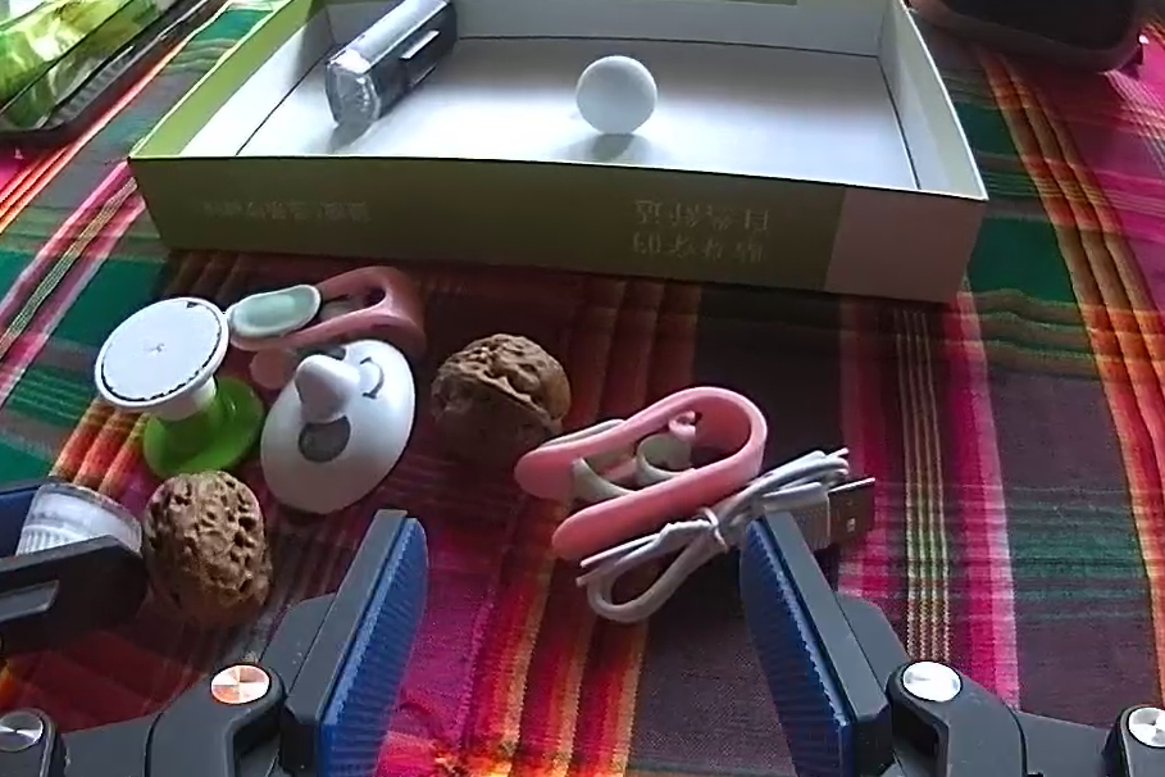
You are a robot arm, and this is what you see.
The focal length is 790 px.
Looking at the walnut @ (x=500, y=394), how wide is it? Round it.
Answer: 3 cm.
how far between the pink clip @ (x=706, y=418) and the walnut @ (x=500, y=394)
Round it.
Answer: 4 cm.
